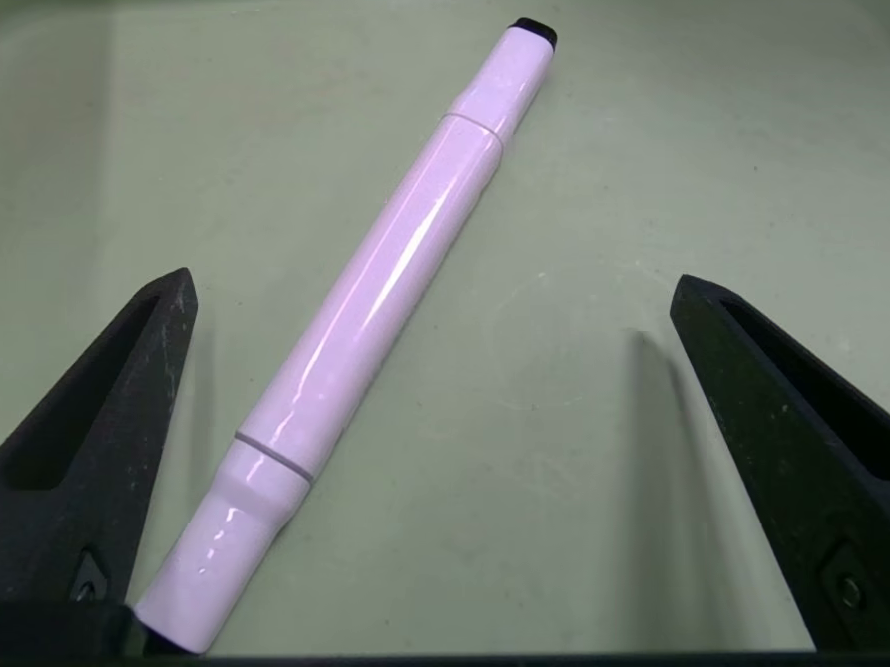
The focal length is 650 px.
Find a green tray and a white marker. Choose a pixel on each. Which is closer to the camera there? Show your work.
Green tray: at (171, 105), depth ≈ 15.8 cm
White marker: at (300, 415), depth ≈ 11.2 cm
Depths: 11.2 < 15.8
Closer to the camera: white marker
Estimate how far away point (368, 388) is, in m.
0.12
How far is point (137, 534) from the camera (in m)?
0.09
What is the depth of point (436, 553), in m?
0.12
